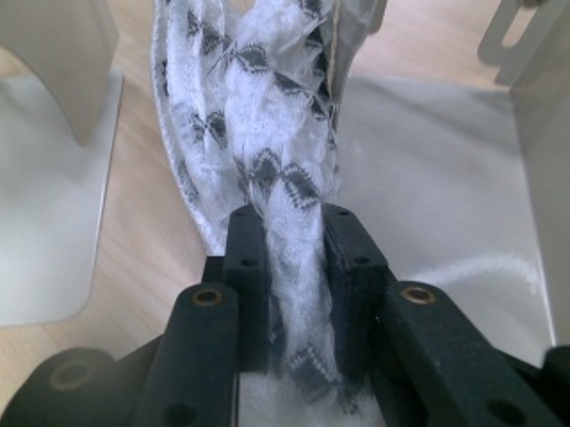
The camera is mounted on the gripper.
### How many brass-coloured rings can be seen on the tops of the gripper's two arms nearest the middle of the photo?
There are two brass-coloured rings there, one on each arm.

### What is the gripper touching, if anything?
A white and dark grey patterned cloth

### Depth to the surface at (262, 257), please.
79 millimetres

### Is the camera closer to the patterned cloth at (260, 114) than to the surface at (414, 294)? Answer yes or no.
no

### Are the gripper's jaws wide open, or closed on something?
Closed on something

